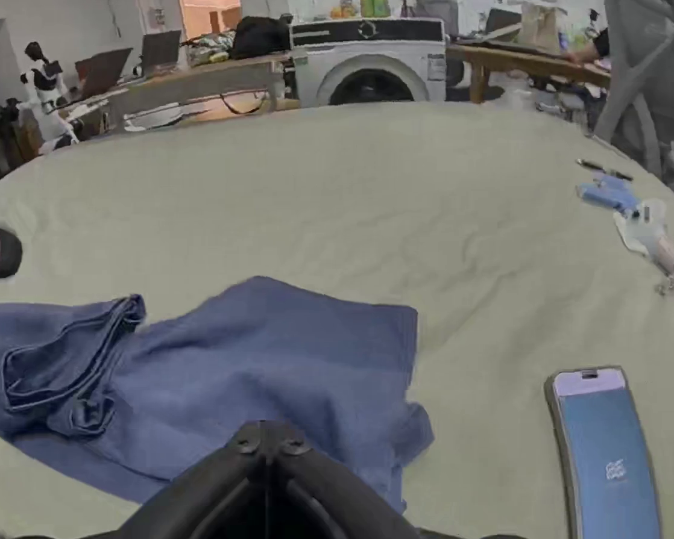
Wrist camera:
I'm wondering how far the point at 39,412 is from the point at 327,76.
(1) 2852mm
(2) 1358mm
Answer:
(2) 1358mm
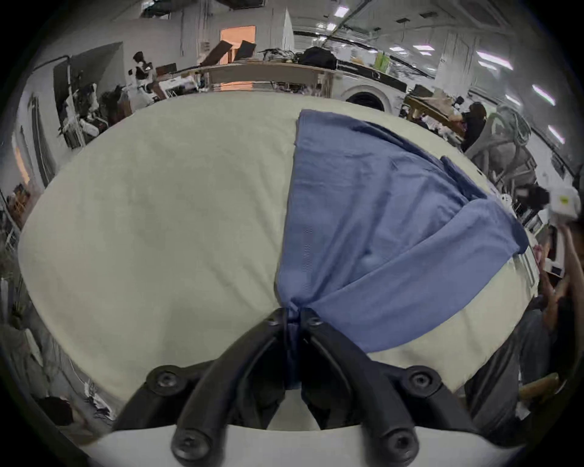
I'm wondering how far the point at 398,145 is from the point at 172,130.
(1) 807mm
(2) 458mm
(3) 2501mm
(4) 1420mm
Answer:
(2) 458mm
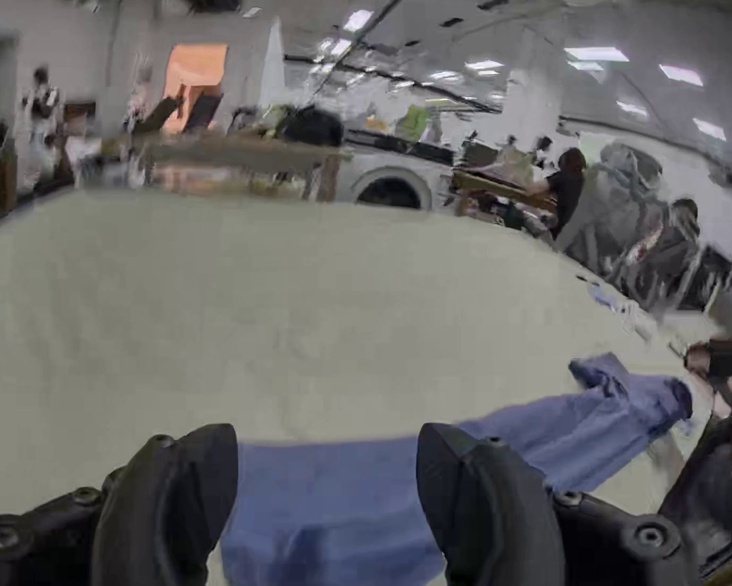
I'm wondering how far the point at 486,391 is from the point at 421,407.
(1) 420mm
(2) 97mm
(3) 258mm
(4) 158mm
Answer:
(2) 97mm
